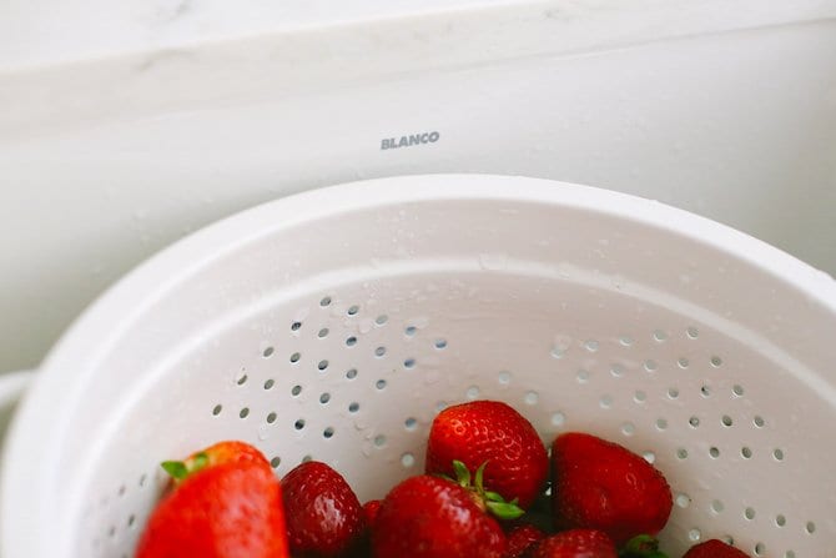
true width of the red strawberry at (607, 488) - 28 mm.
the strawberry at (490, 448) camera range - 497 mm.
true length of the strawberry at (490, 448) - 40 mm.
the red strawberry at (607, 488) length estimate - 42 mm.
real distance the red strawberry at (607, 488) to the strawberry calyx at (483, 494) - 43 mm.
